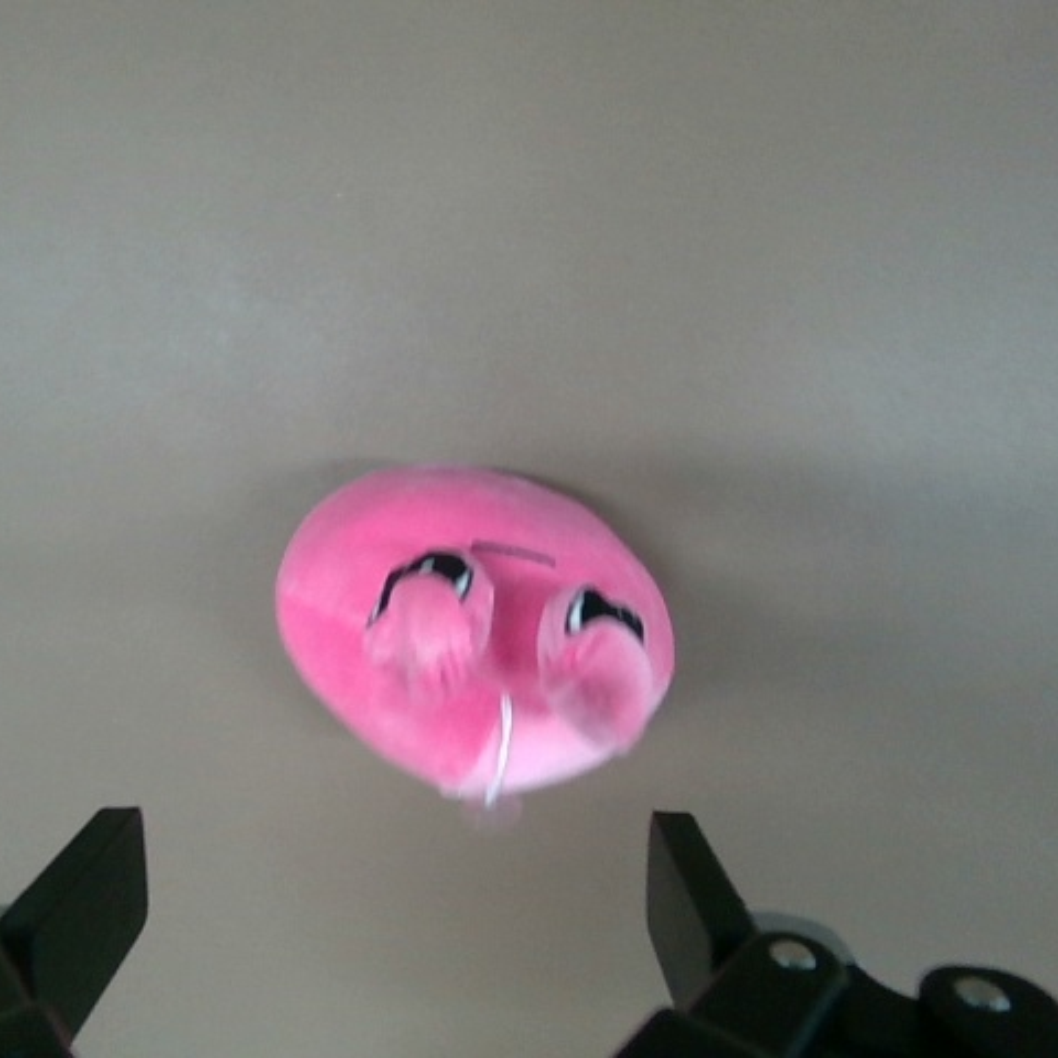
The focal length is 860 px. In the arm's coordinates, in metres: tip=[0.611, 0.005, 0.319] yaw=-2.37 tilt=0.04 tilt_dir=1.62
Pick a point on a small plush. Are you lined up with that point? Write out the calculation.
Small plush: at (466, 616)
Going straight down, the gripper lands at: (430, 671)
Error right in the picture ≈ 0.012 m
Error up in the picture ≈ 0.019 m
Picture right, in the arm's axes = (cos(yaw), sin(yaw)) = (cos(-2.37), sin(-2.37)) = (-0.717, -0.697)
Picture up, in the arm's axes = (-sin(yaw), cos(yaw)) = (0.697, -0.717)
Move = error right × picture right + error up × picture up = 0.012 × (-0.717, -0.697) + 0.019 × (0.697, -0.717) = (0.005, -0.022) m
Goal = tip + move = (0.611, 0.005) + (0.005, -0.022) = (0.616, -0.017) m
Distance to move = √(0.005² + (-0.022)²) = 0.023 m
Lined up (within 0.02 m)? 0.023 ≥ 0.02, so no
